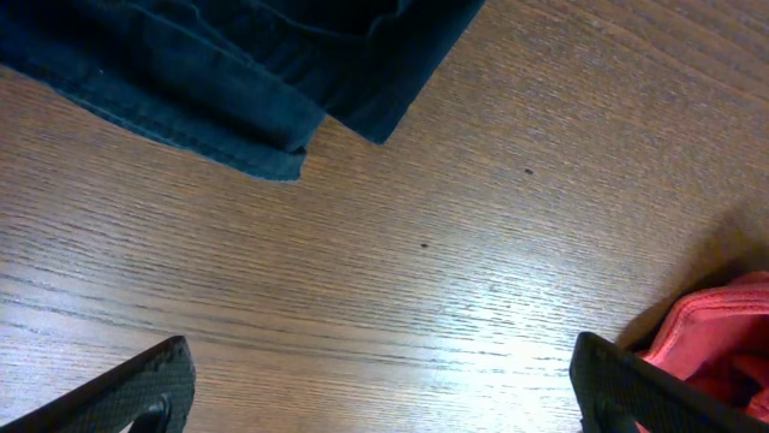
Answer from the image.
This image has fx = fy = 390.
The remaining forward travel before the fingers are even with the navy garment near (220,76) is 0.035 meters.
The arm's lateral step to align the jaws with the navy garment is 0.042 meters to the left.
